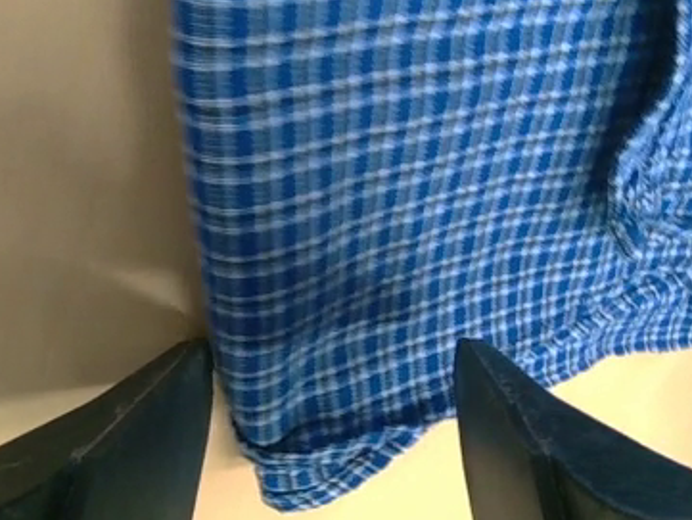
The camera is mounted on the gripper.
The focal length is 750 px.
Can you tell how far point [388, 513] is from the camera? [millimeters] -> 225 millimeters
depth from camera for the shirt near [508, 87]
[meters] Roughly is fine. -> 0.13 meters
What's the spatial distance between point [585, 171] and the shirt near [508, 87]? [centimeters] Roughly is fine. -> 3 centimeters
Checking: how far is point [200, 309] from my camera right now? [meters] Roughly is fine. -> 0.14 meters
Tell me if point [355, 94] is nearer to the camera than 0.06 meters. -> no
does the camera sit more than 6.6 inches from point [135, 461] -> no
